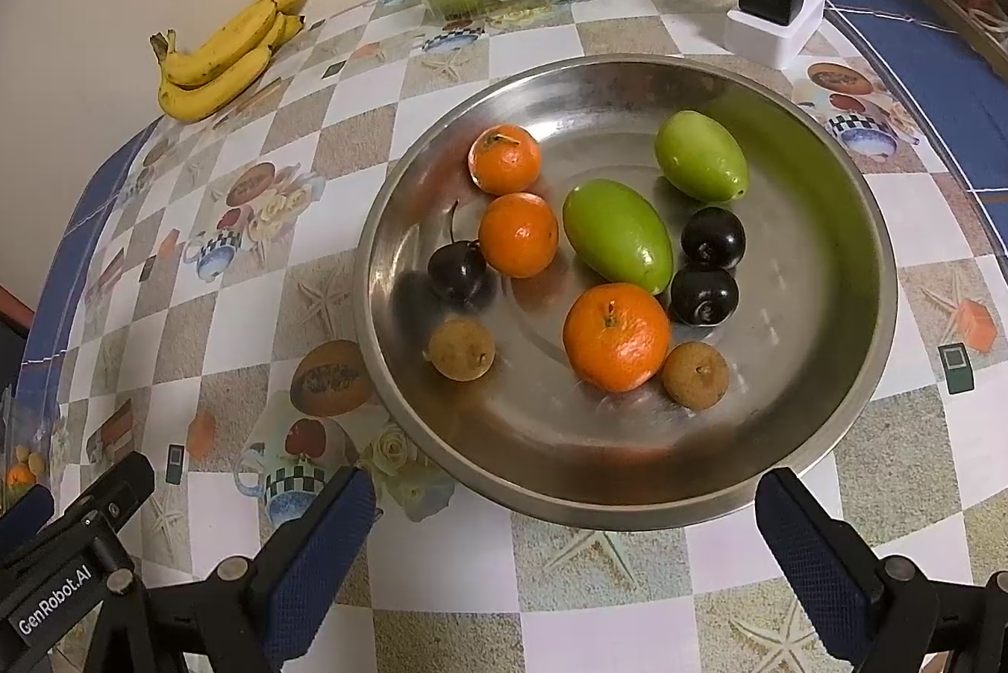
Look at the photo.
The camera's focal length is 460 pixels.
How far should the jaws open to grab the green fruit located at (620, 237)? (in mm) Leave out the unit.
36

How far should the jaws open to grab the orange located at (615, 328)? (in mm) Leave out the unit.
39

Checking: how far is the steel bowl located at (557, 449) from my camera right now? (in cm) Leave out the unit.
17.8

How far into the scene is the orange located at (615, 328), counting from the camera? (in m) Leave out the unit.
0.159

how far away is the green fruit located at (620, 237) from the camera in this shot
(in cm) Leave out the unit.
17.5

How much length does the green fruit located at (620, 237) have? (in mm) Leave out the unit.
55

